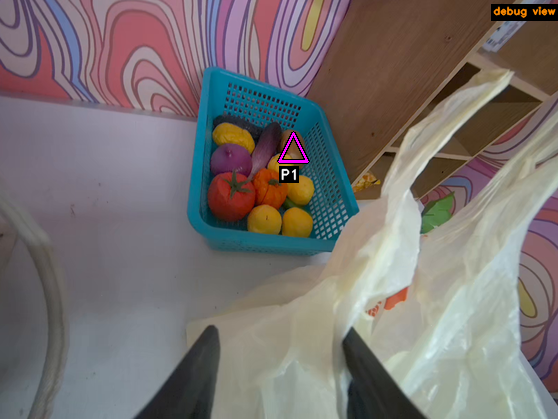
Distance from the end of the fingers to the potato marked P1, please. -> Around 17.4 in to the potato marked P1.
